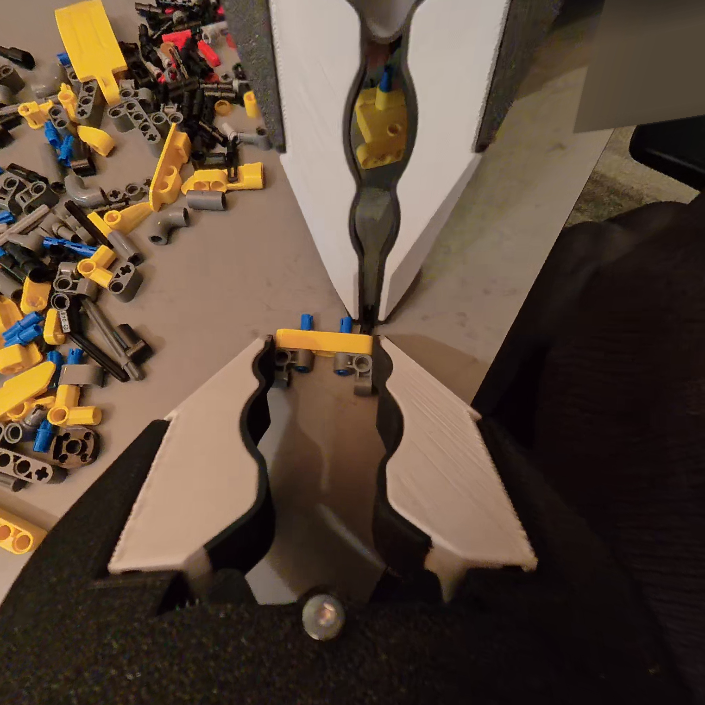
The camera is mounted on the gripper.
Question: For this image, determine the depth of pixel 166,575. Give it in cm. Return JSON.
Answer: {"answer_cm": 5.6}

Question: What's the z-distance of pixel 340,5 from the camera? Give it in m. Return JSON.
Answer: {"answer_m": 0.108}

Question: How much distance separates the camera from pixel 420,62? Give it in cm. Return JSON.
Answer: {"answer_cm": 11.2}

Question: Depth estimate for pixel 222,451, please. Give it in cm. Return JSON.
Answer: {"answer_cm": 8.0}

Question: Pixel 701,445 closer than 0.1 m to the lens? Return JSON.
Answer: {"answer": false}

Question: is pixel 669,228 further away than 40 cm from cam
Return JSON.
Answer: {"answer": false}

